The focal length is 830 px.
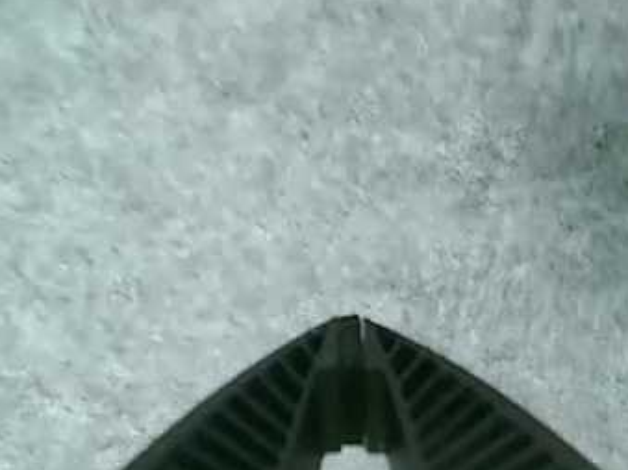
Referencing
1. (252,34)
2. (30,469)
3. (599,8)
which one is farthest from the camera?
(30,469)

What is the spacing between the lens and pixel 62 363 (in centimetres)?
22.4

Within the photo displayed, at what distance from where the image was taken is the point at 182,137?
0.21m

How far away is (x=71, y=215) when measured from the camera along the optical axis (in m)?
0.22

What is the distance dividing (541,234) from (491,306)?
21 millimetres

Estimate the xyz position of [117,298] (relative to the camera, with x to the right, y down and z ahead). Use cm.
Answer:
(-4.9, 1.6, 21.8)

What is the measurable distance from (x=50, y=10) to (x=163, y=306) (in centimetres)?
7.8

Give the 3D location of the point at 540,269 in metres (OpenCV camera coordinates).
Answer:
(0.053, 0.008, 0.191)

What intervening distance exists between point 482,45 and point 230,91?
0.06m

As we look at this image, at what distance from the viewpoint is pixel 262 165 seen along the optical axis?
20.4cm

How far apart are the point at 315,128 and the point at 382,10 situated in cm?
3.2

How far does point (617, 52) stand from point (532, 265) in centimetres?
5.2

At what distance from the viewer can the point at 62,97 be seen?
21.5cm

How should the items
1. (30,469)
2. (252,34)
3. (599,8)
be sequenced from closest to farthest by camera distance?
(599,8) < (252,34) < (30,469)

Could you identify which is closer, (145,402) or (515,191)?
(515,191)

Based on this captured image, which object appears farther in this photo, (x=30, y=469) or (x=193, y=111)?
(x=30, y=469)

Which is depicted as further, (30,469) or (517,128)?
(30,469)

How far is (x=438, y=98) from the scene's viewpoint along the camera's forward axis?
7.54 inches

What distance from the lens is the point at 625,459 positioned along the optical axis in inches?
7.53

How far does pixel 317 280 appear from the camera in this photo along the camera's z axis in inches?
8.02

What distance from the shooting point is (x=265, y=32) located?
200 mm

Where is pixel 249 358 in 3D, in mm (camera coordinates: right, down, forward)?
(-16, 30, 211)
